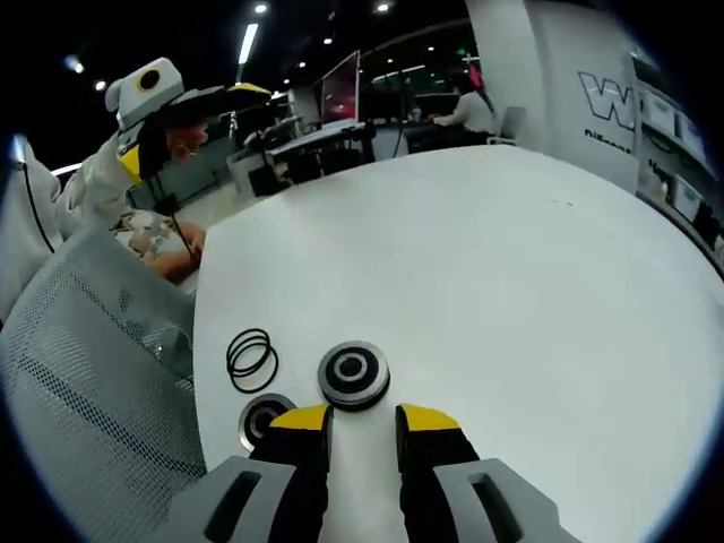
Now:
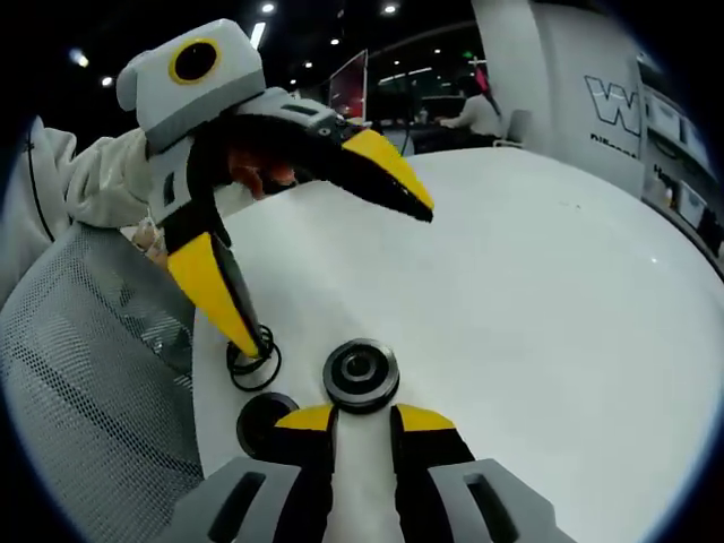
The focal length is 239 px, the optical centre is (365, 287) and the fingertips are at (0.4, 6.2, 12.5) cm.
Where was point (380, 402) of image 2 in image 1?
[372, 400]
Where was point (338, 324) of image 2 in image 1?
[333, 325]
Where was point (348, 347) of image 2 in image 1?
[341, 349]
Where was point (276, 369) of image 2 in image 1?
[274, 371]
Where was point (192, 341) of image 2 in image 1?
[193, 345]
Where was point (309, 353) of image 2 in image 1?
[305, 355]
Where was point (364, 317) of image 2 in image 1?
[357, 318]
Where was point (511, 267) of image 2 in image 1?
[502, 265]
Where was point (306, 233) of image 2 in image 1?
[301, 235]
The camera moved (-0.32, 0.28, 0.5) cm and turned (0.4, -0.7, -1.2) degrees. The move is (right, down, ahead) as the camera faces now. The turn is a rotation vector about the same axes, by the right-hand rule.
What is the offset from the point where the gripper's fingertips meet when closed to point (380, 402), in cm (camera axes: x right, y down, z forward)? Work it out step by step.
In image 1: (372, 400)
Lens distortion: small
Corrected for the turn = (372, 400) rotated by (-0.4, 0.7, 1.2) degrees = (373, 402)
Shift in x = 373 - 380 = -7 px, too small to triangulate
Estimated depth ≈ 11.9 cm
Right of the camera ≈ 0.8 cm
Down from the camera ≈ 6.2 cm
From the fingertips = (right, down, depth) - fingertips = (0.8, 6.2, 11.9) - (0.4, 6.2, 12.5) = (0.4, 0.0, -0.6) cm
Is that point where the fingertips would close? yes
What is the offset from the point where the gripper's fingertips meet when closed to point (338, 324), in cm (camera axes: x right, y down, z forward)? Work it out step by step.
In image 1: (333, 325)
Lens distortion: small
Corrected for the turn = (333, 325) rotated by (-0.4, 0.7, 1.2) degrees = (335, 326)
Shift in x = 335 - 338 = -3 px, too small to triangulate
Estimated depth ≈ 17.8 cm
Right of the camera = (x - centre x) · depth / focal length = (338 - 365) · 17.8 / 239 = -2.0 cm
Down from the camera = (y - centre y) · depth / focal length = (324 - 287) · 17.8 / 239 = 2.8 cm
From the fingertips = (right, down, depth) - fingertips = (-2.0, 2.8, 17.8) - (0.4, 6.2, 12.5) = (-2.4, -3.4, 5.3) cm
Is that point where the fingertips would close? no
